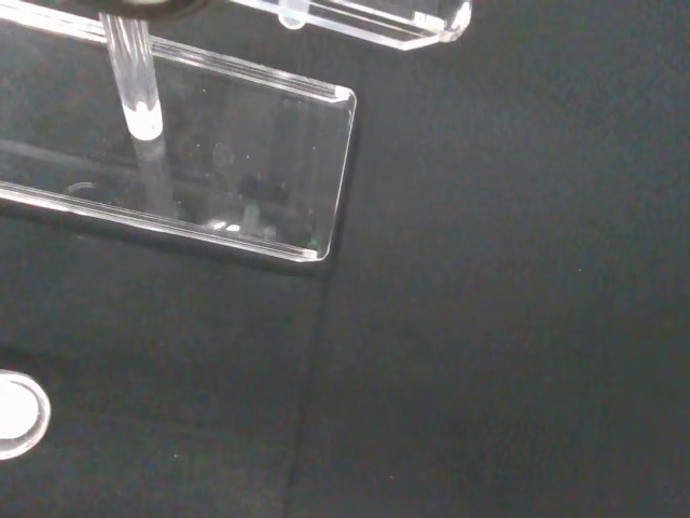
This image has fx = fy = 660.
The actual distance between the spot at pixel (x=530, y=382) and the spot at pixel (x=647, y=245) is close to 109 millimeters.
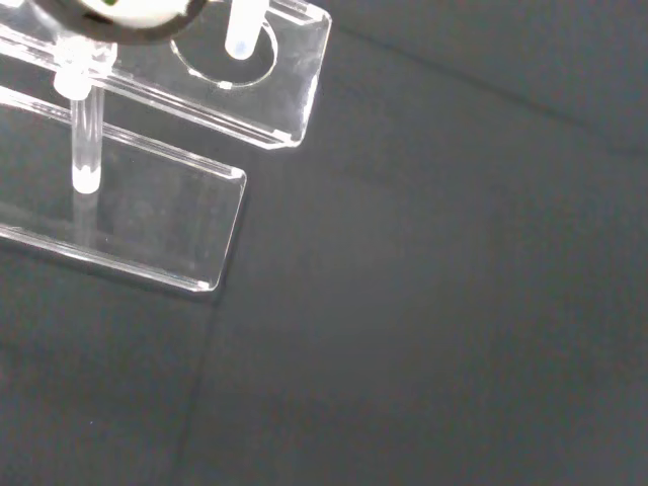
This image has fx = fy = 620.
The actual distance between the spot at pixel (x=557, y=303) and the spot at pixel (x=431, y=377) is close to 143 millimeters.
